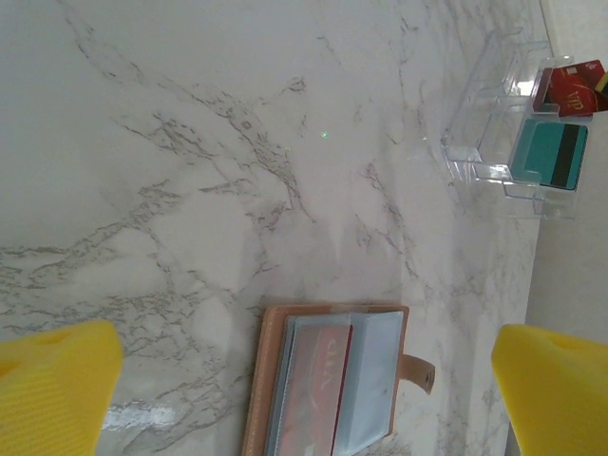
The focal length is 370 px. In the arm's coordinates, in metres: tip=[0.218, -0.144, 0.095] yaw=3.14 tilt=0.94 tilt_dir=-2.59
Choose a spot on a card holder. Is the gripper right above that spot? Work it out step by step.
Card holder: pixel (261, 380)
Where the gripper would land: (149, 286)
Error right in the image ≈ 0.054 m
Error up in the image ≈ -0.057 m
Image right, in the arm's axes = (cos(yaw), sin(yaw)) = (cos(3.14), sin(3.14)) = (-1.000, 0.002)
Image up, in the arm's axes = (-sin(yaw), cos(yaw)) = (-0.002, -1.000)
Move = error right × image right + error up × image up = 0.054 × (-1.000, 0.002) + (-0.057) × (-0.002, -1.000) = (-0.054, 0.057) m
Goal = tip + move = (0.218, -0.144) + (-0.054, 0.057) = (0.164, -0.087) m
Length of the move = √((-0.054)² + 0.057²) = 0.079 m
Lined up (within 0.02 m)? 0.079 ≥ 0.02, so no
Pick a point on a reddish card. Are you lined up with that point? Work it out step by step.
Reddish card: pixel (318, 385)
Where the gripper would land: (149, 286)
Error right in the image ≈ 0.092 m
Error up in the image ≈ -0.073 m
Image right, in the arm's axes = (cos(yaw), sin(yaw)) = (cos(3.14), sin(3.14)) = (-1.000, 0.002)
Image up, in the arm's axes = (-sin(yaw), cos(yaw)) = (-0.002, -1.000)
Move = error right × image right + error up × image up = 0.092 × (-1.000, 0.002) + (-0.073) × (-0.002, -1.000) = (-0.092, 0.073) m
Goal = tip + move = (0.218, -0.144) + (-0.092, 0.073) = (0.126, -0.071) m
Length of the move = √((-0.092)² + 0.073²) = 0.117 m
Lined up (within 0.02 m)? 0.117 ≥ 0.02, so no
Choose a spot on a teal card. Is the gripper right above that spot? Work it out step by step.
Teal card: pixel (543, 152)
Where the gripper would land: (149, 286)
Error right in the image ≈ 0.323 m
Error up in the image ≈ 0.078 m
Image right, in the arm's axes = (cos(yaw), sin(yaw)) = (cos(3.14), sin(3.14)) = (-1.000, 0.002)
Image up, in the arm's axes = (-sin(yaw), cos(yaw)) = (-0.002, -1.000)
Move = error right × image right + error up × image up = 0.323 × (-1.000, 0.002) + 0.078 × (-0.002, -1.000) = (-0.323, -0.077) m
Goal = tip + move = (0.218, -0.144) + (-0.323, -0.077) = (-0.105, -0.221) m
Length of the move = √((-0.323)² + (-0.077)²) = 0.332 m
Lined up (within 0.02 m)? 0.332 ≥ 0.02, so no
